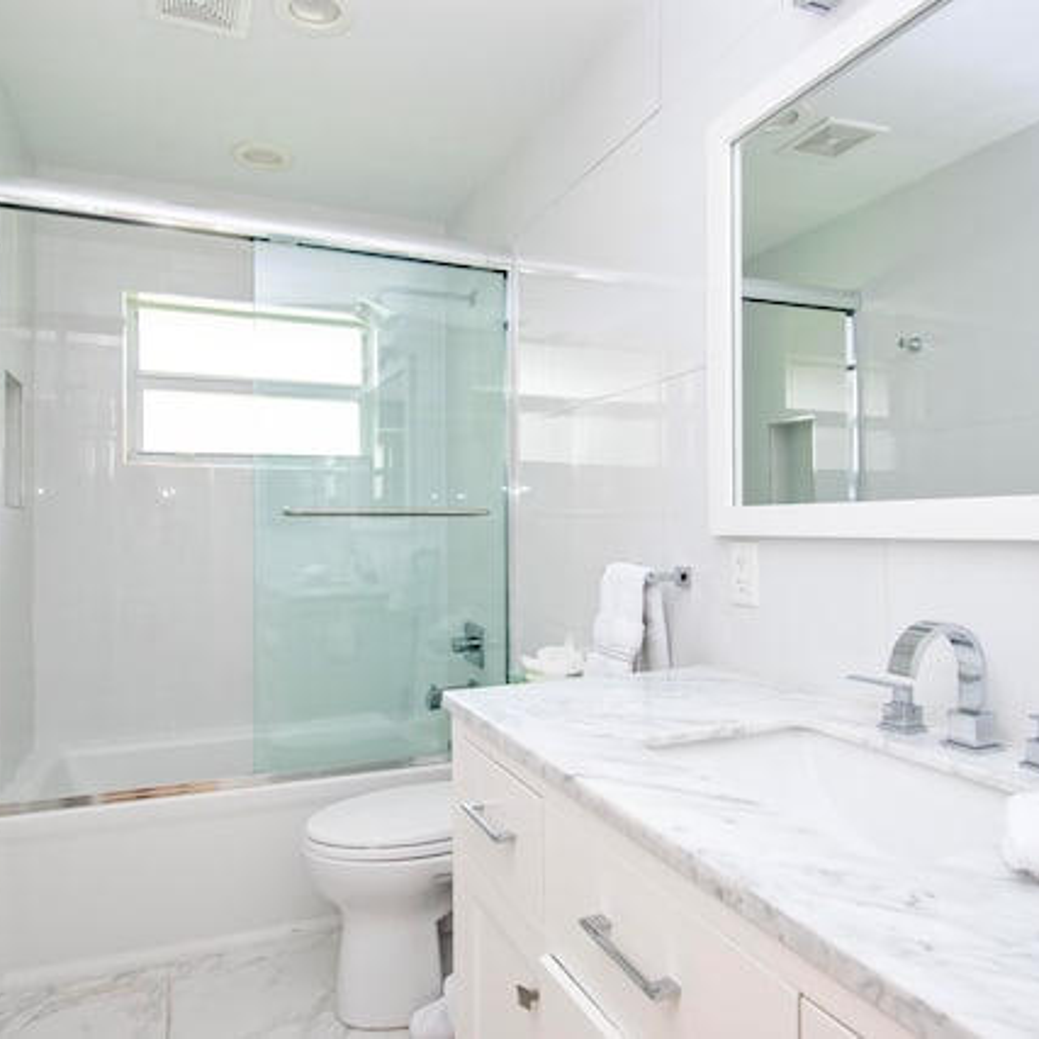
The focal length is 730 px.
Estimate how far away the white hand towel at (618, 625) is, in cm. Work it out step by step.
Edge pixels: (630, 562), (609, 675)
Real size ≈ 24.5 cm
Apparent size = √((630 - 609)² + (675 - 562)²) = 115 px
Depth = focal length × real size / apparent size = 730 × 24.5 / 115 = 155.5 cm
